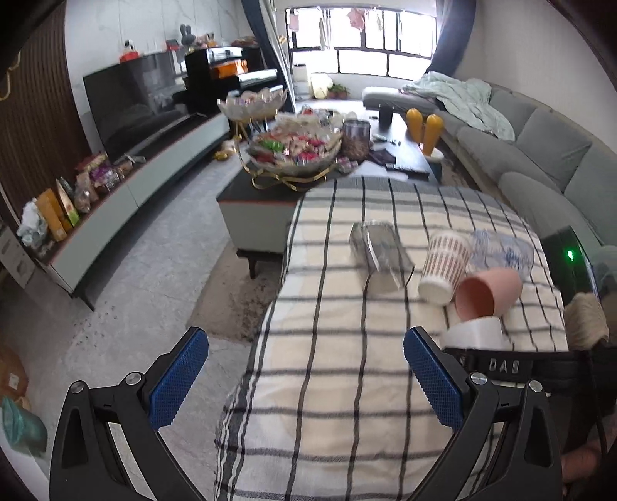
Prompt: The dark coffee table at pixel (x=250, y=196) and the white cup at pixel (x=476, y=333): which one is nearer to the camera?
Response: The white cup.

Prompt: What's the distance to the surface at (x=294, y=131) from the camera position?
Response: ~0.727 m.

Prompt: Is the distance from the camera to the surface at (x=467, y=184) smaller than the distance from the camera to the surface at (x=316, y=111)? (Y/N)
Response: N.

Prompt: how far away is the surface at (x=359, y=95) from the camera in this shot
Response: ~3.605 m.

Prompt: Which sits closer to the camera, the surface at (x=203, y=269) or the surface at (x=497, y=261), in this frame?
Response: The surface at (x=497, y=261).

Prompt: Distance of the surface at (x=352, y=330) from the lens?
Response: ~0.280 m.

